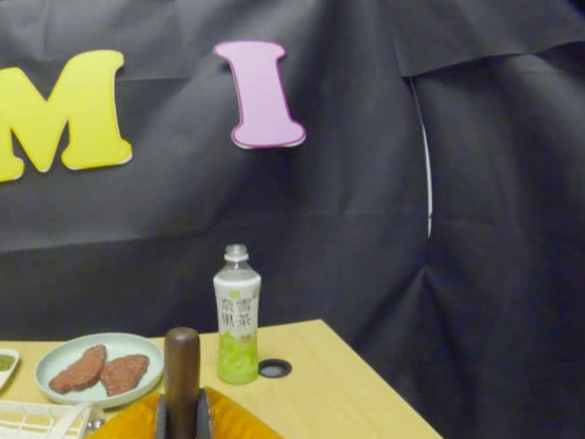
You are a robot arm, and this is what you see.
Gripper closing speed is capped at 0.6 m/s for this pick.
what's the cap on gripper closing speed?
0.6 m/s
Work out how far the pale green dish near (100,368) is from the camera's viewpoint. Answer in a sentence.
The estimated depth of the pale green dish near (100,368) from the camera is 39.5 cm.
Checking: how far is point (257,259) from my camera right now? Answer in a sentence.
The depth of point (257,259) is 71.3 cm.
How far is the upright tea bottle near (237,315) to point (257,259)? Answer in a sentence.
The real-world distance between the upright tea bottle near (237,315) and point (257,259) is approximately 31.9 cm.
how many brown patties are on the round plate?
There are two brown patties on the plate.
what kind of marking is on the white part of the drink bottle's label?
Chinese characters
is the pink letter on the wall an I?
Yes, the pink letter is an I.
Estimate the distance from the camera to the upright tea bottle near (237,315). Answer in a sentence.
The distance between the lens and the upright tea bottle near (237,315) is 39.7 cm.
